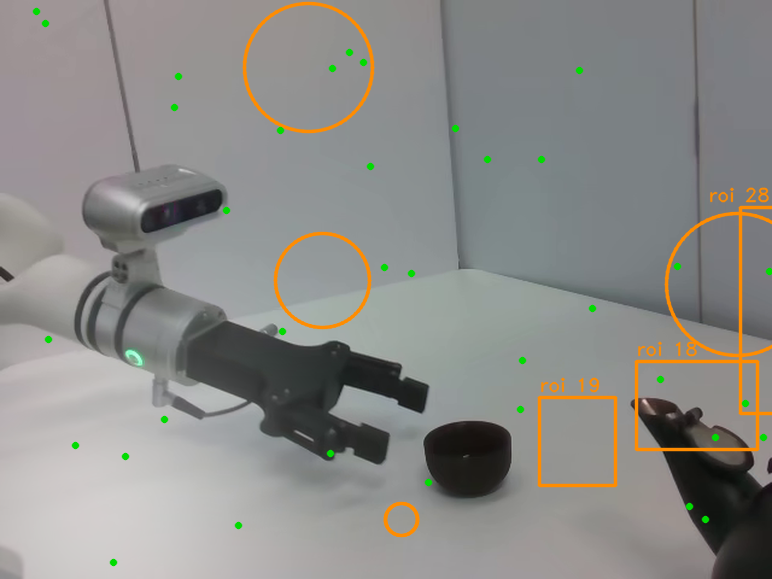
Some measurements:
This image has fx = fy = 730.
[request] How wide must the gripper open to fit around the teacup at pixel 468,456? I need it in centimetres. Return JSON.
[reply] {"result_cm": 4.8}
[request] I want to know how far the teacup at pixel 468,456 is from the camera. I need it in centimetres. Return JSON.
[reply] {"result_cm": 44.4}
